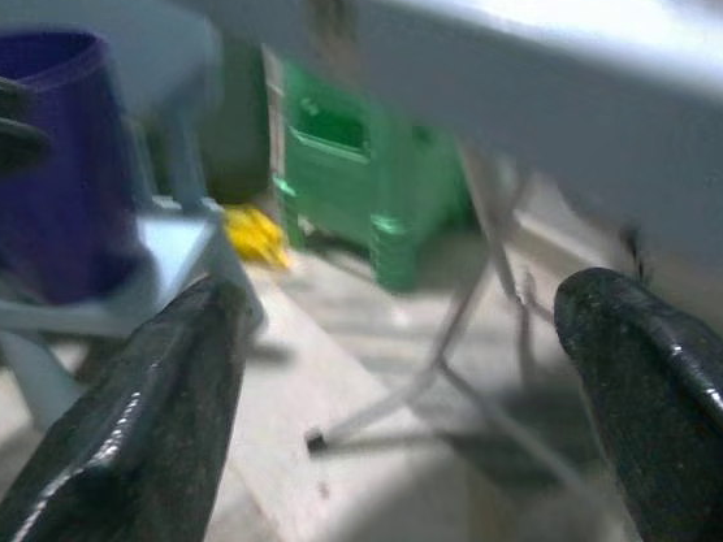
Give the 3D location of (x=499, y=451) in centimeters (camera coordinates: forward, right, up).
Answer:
(88.0, 23.1, -30.2)

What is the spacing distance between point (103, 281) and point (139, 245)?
77 mm

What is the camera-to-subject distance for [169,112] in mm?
861

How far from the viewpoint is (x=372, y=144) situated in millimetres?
981

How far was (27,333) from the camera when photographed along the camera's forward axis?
882 millimetres

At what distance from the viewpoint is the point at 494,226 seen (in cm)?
72.9

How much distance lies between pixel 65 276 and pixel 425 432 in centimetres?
63.1

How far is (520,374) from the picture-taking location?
3.235 ft

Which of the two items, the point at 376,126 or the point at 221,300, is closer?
the point at 221,300

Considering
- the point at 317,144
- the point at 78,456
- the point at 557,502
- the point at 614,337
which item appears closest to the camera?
the point at 78,456

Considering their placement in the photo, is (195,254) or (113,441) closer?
(113,441)

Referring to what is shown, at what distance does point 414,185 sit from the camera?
103.8 centimetres

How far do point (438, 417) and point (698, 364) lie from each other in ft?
2.967

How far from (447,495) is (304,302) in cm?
50.7

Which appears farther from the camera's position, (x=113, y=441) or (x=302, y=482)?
(x=302, y=482)

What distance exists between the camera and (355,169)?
104.9 centimetres

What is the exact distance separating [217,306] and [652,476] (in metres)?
0.068

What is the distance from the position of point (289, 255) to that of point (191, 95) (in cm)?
50.5

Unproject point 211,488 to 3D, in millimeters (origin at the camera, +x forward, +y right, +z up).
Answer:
(79, -22, -32)

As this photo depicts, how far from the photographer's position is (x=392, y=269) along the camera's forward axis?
1147mm

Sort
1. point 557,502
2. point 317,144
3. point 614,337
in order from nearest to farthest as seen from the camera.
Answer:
point 614,337 < point 557,502 < point 317,144

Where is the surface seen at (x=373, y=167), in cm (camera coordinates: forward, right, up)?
(101.3, 2.3, 20.0)

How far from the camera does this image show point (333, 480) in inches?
33.66
